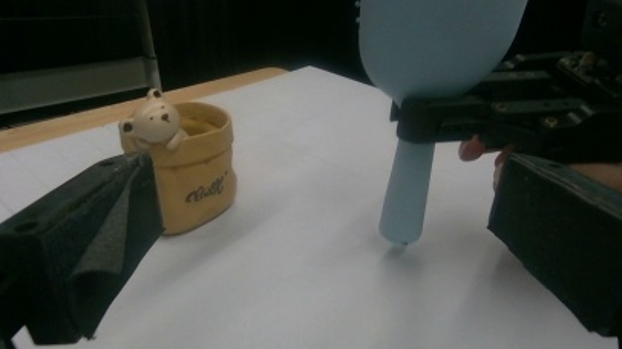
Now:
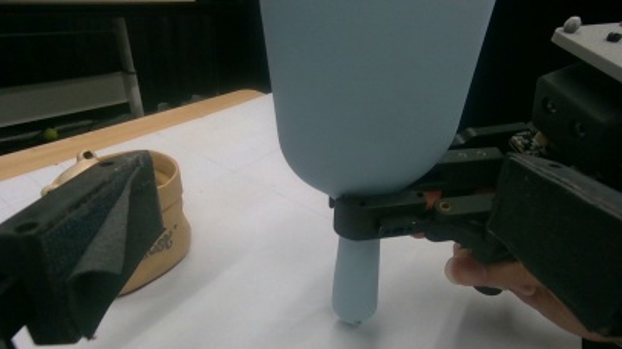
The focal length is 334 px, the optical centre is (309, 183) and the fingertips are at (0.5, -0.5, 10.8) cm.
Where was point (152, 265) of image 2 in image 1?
[206, 206]
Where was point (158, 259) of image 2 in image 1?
[211, 201]
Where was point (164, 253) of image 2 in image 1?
[216, 196]
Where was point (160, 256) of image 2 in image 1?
[212, 199]
